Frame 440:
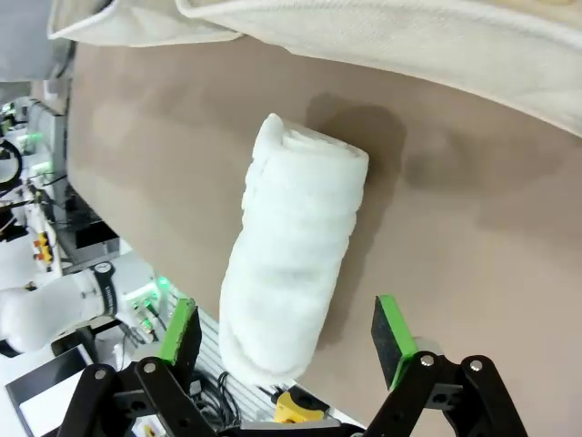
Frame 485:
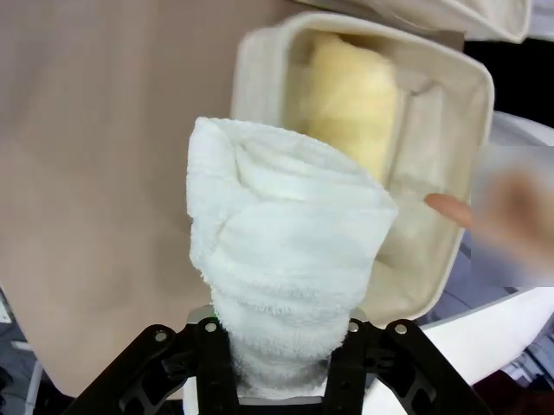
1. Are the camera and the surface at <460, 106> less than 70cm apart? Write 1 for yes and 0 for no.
1
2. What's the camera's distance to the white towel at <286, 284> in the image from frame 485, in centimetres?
10.2
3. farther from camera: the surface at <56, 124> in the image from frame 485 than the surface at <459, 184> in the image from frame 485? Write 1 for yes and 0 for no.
0
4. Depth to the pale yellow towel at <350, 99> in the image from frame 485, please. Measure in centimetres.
23.1
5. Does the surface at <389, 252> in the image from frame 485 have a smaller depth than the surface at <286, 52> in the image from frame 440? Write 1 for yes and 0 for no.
0
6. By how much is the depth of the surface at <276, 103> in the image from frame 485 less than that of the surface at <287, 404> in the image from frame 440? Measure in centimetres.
32.1
